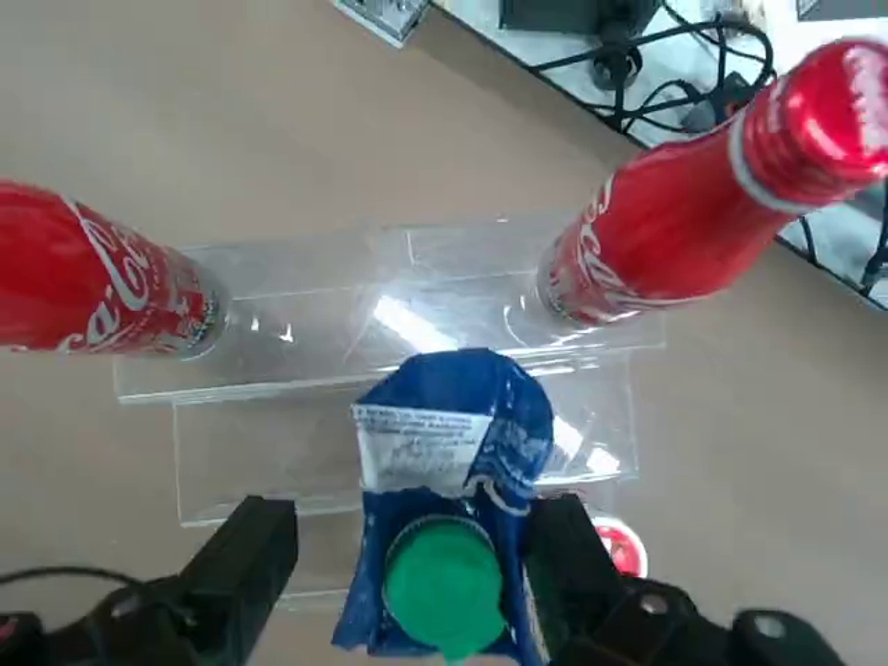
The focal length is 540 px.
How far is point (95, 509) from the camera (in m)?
0.408
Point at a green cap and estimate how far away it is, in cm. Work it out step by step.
Pixel: (441, 588)
Edges: (387, 608), (500, 573)
Apparent size = √((500 − 387)² + (608 − 573)²) = 118 px
True size ≈ 3.0 cm
Distance = focal length × true size / apparent size = 540 × 3.0 / 118 = 13.7 cm
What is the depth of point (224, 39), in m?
0.435
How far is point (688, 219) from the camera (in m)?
0.142
